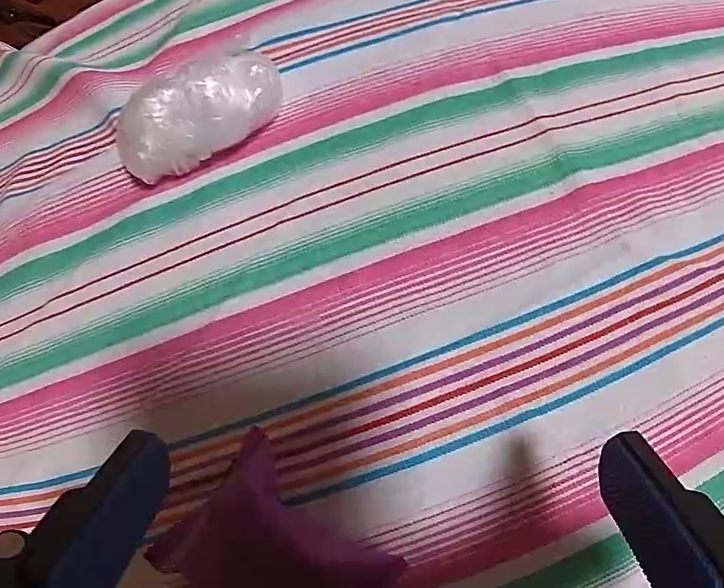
Q1. The surface at 636,349 vs the surface at 578,580: is the first one nearer the camera?
(1) No
(2) Yes
A1. 1

Q2. Can you tell me which is farther away, the surface at 530,246 or the surface at 566,582?
(1) the surface at 530,246
(2) the surface at 566,582
A2. 1

Q3. How far is the surface at 128,370 from me, looking through this camera?
(1) 17.8 cm
(2) 38.7 cm
(3) 26.3 cm
A3. 1

Q4. Could you estimate how far the surface at 80,454 is from the camera?
(1) 7.8 cm
(2) 16.6 cm
(3) 75.1 cm
(4) 35.3 cm
A4. 2

Q5. Distance of the surface at 554,277 from the lens?
(1) 16.9 cm
(2) 24.2 cm
A5. 1

Q6. Using depth, how far is the surface at 128,370 from the surface at 636,349?
(1) 18.0 cm
(2) 11.7 cm
A6. 1

